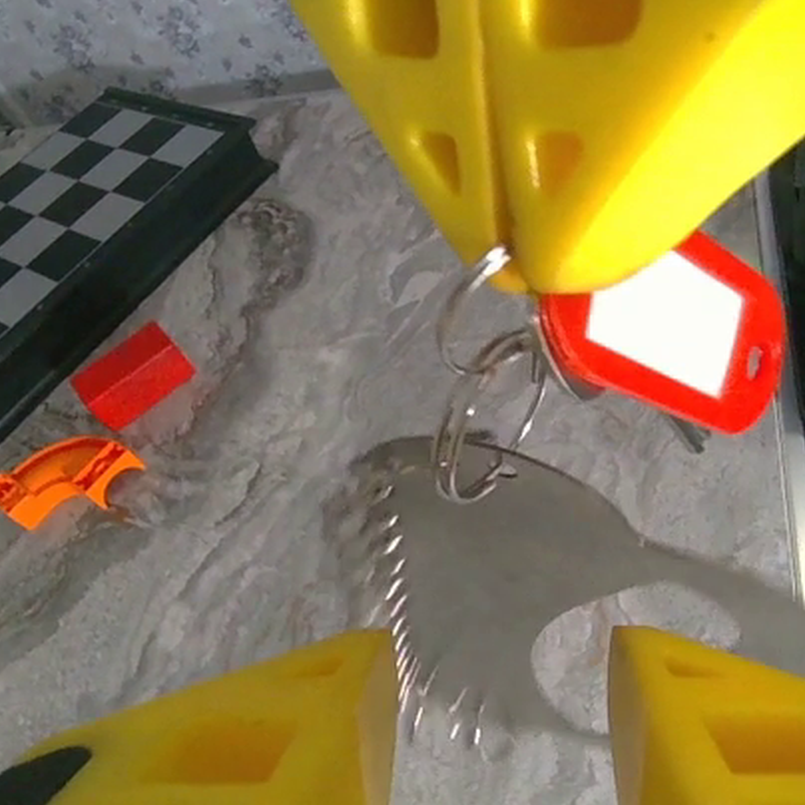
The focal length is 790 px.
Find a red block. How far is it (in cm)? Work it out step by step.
Position in the image: (134, 377)
Opposite edges: (88, 409), (174, 347)
Size in the image = √((174 − 88)² + (409 − 347)²) = 106 px
Real size ≈ 5.8 cm
Distance from the camera = focal length × real size ÷ size in the image = 790 × 5.8 ÷ 106 = 43.2 cm
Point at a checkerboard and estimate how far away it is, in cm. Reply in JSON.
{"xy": [100, 210], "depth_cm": 53.9}
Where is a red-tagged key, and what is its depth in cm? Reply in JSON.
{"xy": [684, 337], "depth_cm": 9.5}
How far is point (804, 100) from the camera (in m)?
0.07
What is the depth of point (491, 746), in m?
0.32
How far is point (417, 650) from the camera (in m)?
0.35
